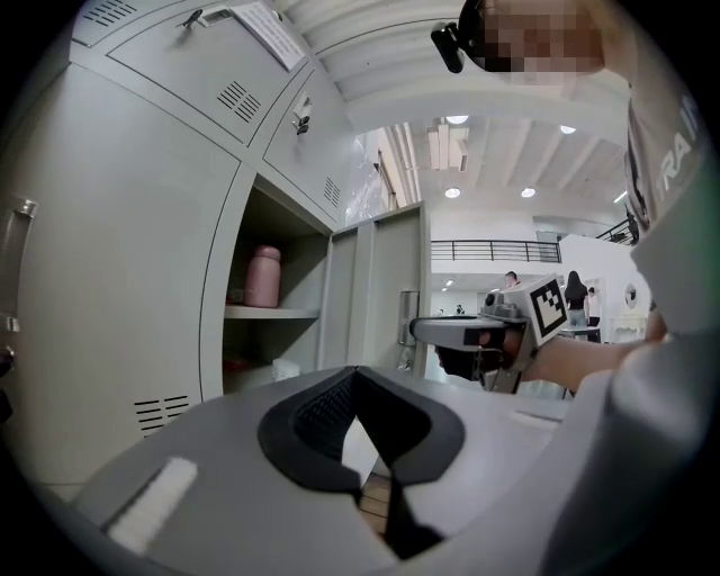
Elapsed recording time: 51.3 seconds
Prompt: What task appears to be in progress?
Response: A person appears to be using hand-held grippers to open a locker or to handle the items stored inside it.

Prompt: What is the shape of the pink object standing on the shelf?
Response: The pink object is roughly cylindrical with a rounded top.

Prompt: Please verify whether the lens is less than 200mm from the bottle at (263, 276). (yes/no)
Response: No

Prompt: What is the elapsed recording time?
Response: The elapsed recording time is 51.3 seconds.

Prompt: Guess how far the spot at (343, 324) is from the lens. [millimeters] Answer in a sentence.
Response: The spot at (343, 324) appears at a camera distance of 395mm.

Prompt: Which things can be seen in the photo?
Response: The view includes gray metal lockers, keys, a pink bottle, hand-held grippers, a black-and-white square marker, a railing, ceiling lights and several people.

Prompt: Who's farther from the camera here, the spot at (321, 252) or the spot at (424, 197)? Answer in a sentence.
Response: As for the spot at (321, 252) and the spot at (424, 197), the farther away is the spot at (424, 197).

